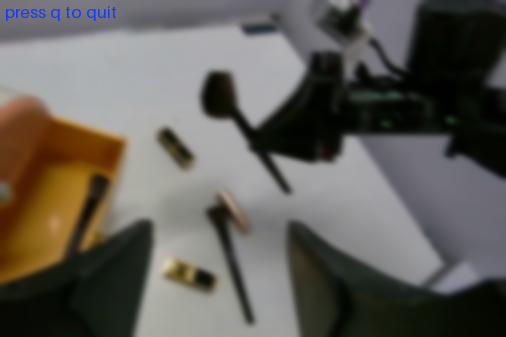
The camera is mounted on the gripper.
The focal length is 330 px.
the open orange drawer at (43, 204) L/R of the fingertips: Left
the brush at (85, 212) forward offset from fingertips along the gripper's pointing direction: 135 millimetres
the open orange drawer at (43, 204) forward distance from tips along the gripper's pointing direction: 139 millimetres
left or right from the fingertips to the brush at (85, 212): Left
